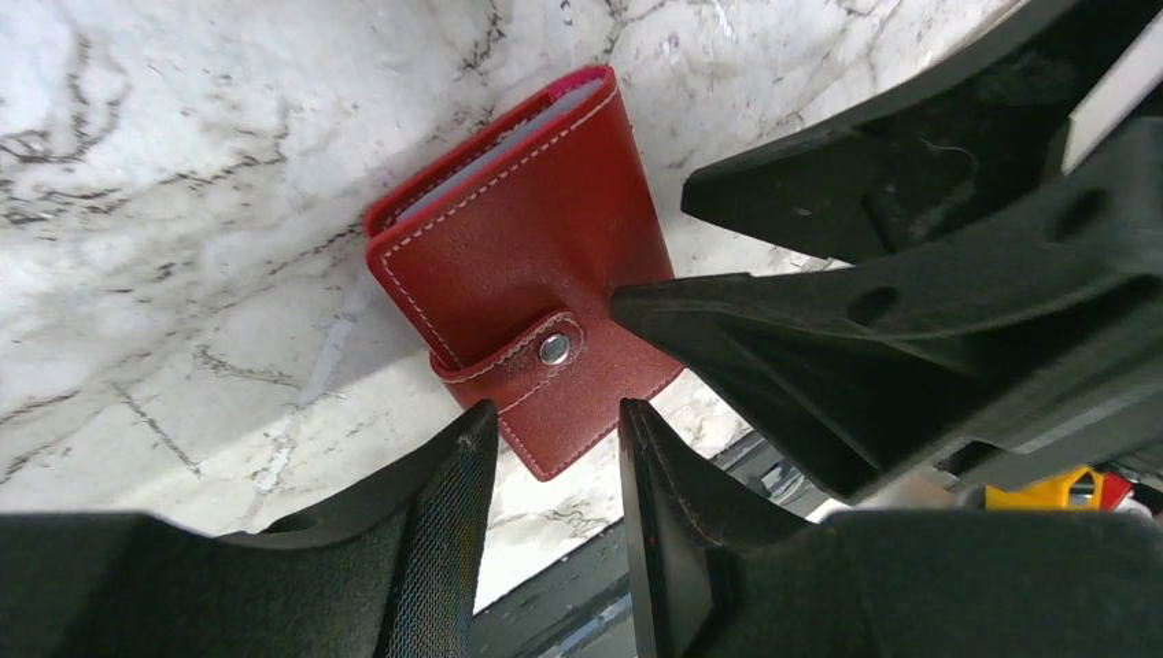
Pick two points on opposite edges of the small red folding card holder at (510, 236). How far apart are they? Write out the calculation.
Physical span ~ 7.3 cm
Edge pixels: (431, 361), (653, 212)
Span in pixels = sqrt((653 - 431)**2 + (361 - 212)**2) = 267 px
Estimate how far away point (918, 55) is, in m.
0.244
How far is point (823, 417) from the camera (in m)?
0.136
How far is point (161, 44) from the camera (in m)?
0.106
